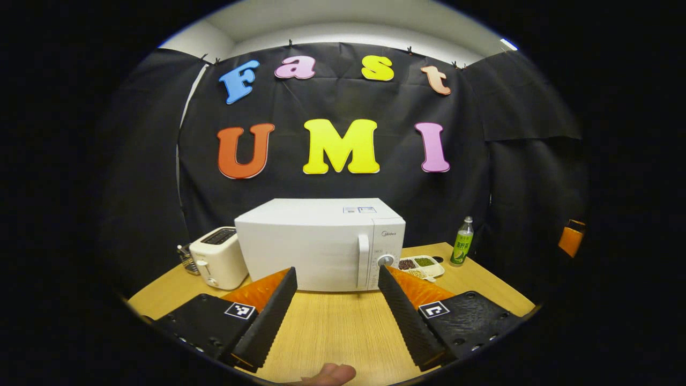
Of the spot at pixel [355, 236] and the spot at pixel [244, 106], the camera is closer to the spot at pixel [355, 236].
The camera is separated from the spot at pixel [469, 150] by 72.7 cm.
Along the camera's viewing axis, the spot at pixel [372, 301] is 35.8 cm out.
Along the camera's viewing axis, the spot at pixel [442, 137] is 72.0 cm out.
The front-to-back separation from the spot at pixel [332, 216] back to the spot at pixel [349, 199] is 23.8 cm.
